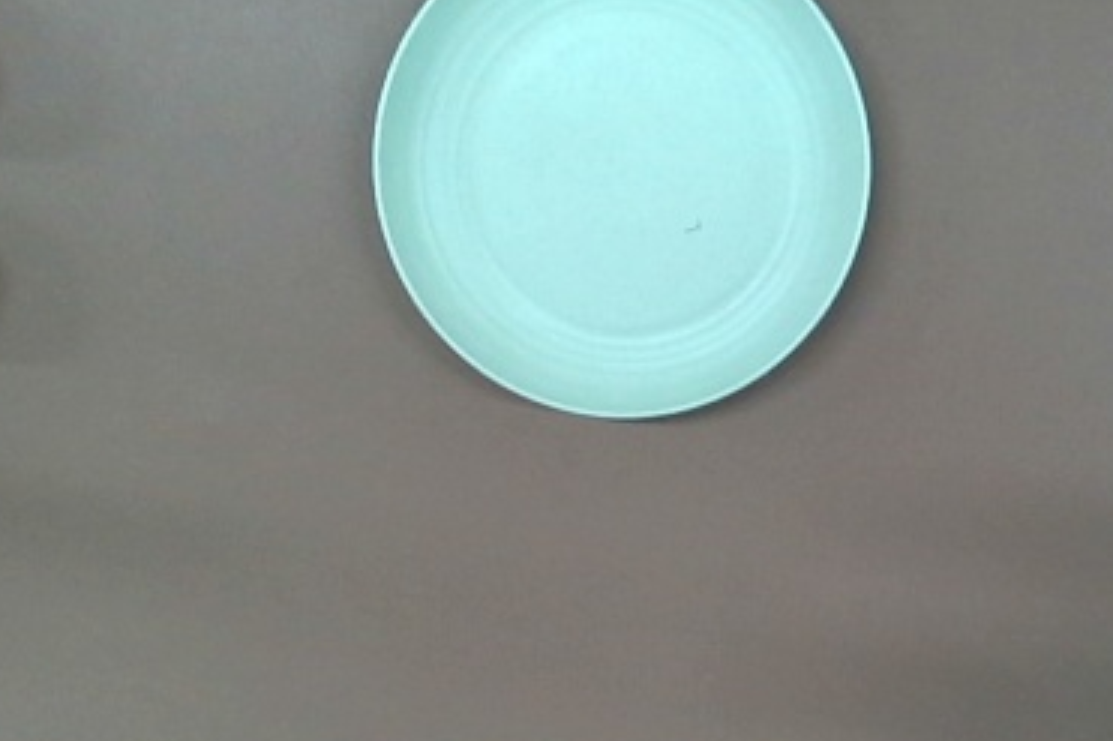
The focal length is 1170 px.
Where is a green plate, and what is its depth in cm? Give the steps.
Location: (622, 163)
Endpoints: (373, 163), (871, 163)
Size in the image = 871 − 373 = 498 px
Physical size ≈ 22.8 cm
Distance from the camera = focal length × physical size / size in the image = 1170 × 22.8 / 498 = 53.6 cm
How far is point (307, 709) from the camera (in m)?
0.623
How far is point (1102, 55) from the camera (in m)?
0.528
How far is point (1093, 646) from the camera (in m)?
0.592
